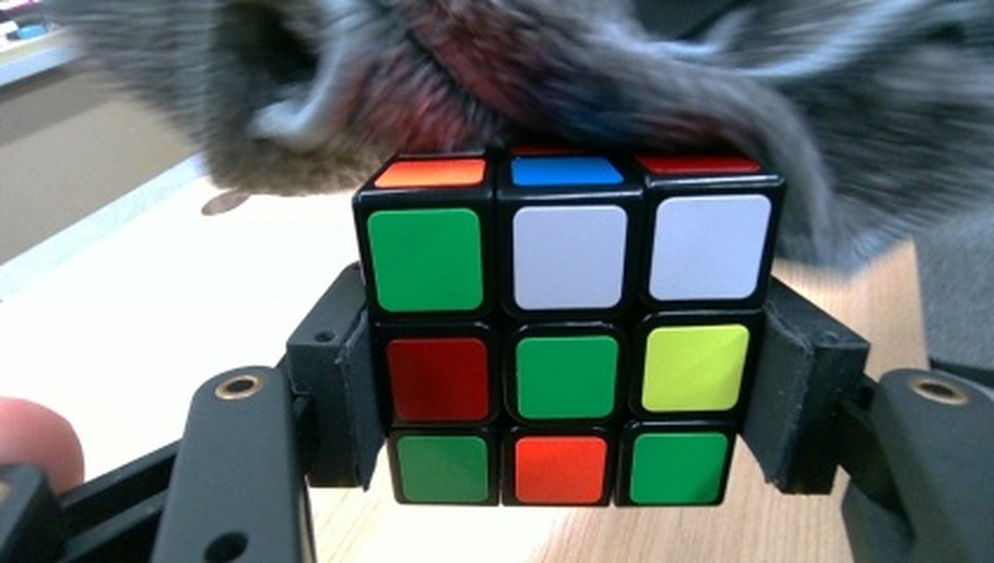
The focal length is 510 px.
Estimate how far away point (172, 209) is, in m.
0.479
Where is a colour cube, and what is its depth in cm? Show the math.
Location: (568, 263)
Edge pixels: (372, 323), (761, 328)
Span in pixels = √((761 - 372)² + (328 - 323)²) = 389 px
Real span ≈ 6.2 cm
Depth = focal length × real span / span in pixels = 510 × 6.2 / 389 = 8.1 cm
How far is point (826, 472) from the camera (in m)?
0.076
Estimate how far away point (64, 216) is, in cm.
127.3
